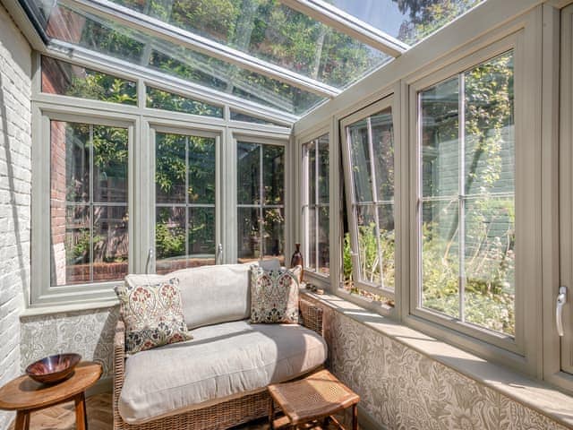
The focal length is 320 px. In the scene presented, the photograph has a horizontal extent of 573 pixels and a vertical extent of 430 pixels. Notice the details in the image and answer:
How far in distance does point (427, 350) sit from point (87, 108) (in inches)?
122

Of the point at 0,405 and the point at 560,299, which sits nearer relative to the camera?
the point at 560,299

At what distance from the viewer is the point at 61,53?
8.45ft

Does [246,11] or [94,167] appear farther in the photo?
[94,167]

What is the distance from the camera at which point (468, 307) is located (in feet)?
5.53

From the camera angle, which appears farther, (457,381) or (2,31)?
(2,31)

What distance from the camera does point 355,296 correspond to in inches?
101

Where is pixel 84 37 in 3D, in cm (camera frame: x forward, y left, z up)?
(251, 161, 141)

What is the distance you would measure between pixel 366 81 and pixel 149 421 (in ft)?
8.75

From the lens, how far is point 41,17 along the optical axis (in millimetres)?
2266

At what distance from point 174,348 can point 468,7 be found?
2.63 m

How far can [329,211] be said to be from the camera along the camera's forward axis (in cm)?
292

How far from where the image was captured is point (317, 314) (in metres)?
2.51

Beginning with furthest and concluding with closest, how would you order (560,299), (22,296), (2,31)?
(22,296)
(2,31)
(560,299)

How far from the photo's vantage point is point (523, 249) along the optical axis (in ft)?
4.61

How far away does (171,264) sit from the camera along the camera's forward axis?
304 centimetres

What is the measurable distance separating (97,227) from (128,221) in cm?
25

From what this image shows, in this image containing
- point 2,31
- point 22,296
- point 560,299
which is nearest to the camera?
point 560,299

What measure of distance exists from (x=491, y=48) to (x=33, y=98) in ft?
10.4

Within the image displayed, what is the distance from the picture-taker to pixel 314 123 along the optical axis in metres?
3.14

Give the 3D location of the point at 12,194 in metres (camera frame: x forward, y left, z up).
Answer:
(2.22, 1.93, 0.14)

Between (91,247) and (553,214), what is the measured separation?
10.4 ft

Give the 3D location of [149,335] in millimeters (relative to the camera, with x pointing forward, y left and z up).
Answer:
(2146, 928, -819)
